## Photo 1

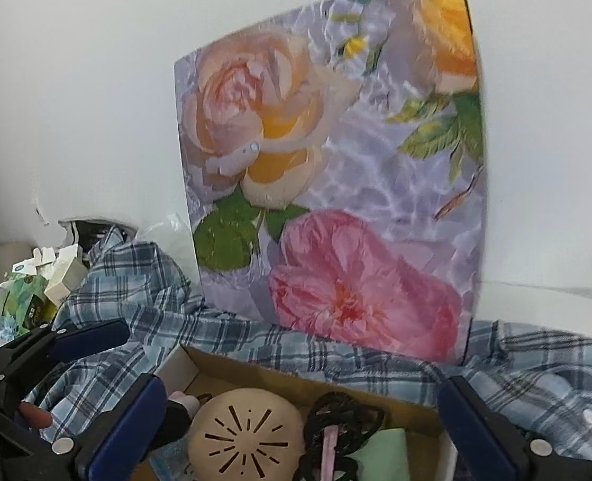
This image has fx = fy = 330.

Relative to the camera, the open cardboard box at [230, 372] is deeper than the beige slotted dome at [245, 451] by 0.084 m.
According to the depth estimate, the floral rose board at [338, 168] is 0.245 m from the camera.
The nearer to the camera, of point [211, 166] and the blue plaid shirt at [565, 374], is the blue plaid shirt at [565, 374].
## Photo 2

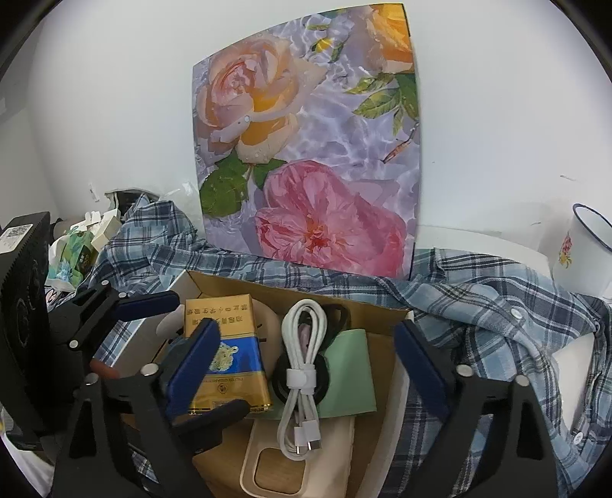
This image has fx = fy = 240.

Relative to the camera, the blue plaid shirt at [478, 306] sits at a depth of 0.142 m.
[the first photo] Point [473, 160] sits 0.188 m from the camera.
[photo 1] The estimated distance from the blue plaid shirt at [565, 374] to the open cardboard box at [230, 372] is 0.270 m.
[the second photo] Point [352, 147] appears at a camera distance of 0.201 m.
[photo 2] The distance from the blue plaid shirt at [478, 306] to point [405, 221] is 0.103 m.
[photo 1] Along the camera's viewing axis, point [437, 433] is 0.180 m out.
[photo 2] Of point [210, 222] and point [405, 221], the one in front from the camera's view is point [405, 221].
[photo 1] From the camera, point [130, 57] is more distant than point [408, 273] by 0.127 m.
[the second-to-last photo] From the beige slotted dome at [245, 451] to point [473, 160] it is 0.240 m.
